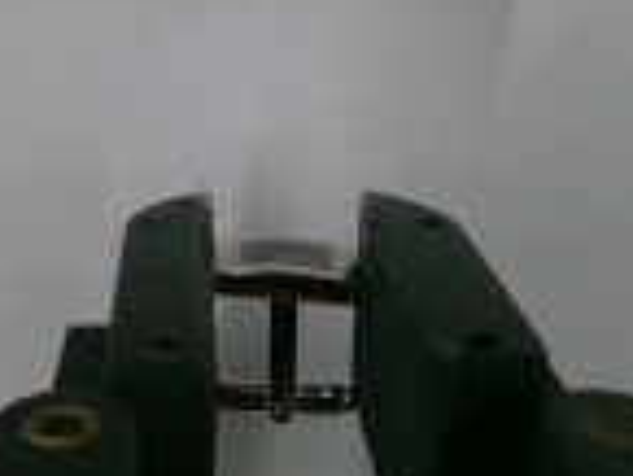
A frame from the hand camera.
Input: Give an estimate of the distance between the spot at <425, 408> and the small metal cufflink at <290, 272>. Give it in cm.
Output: 2.3 centimetres.
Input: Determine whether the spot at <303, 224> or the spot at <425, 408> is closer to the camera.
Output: The spot at <425, 408>.
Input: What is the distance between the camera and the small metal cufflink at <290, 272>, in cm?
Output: 9.8 centimetres.
